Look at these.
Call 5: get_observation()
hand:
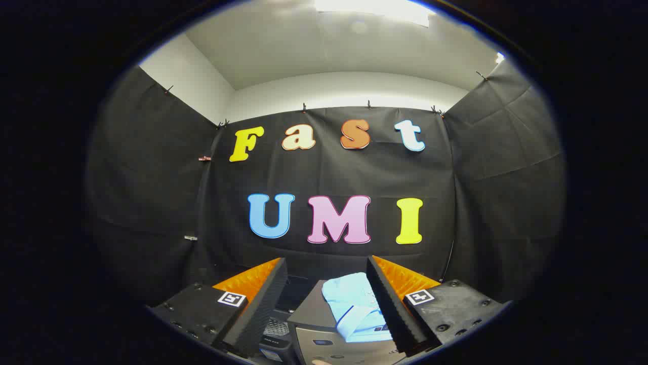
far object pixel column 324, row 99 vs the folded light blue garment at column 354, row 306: pixel column 324, row 99
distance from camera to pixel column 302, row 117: 47.4 in
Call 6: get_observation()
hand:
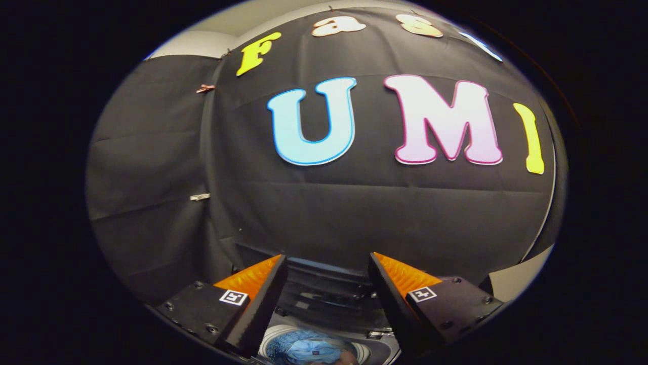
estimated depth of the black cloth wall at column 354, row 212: 19.8 in
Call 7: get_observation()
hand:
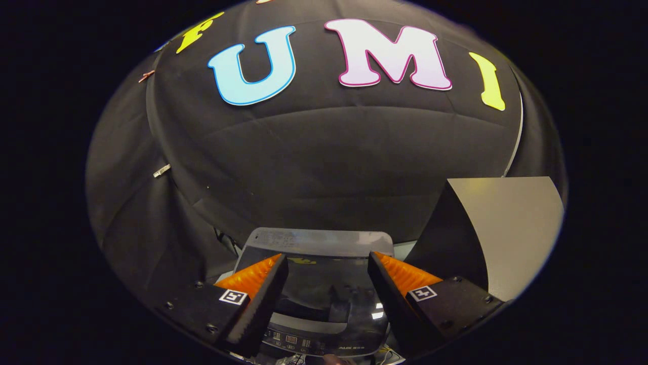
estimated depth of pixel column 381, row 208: 26.2 in
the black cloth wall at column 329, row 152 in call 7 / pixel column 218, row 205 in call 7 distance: 27.4 in
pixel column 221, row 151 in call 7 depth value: 21.5 in
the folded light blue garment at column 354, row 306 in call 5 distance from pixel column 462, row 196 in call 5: 39.9 in
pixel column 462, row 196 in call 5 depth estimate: 32.7 in
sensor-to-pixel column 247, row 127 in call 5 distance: 49.5 in
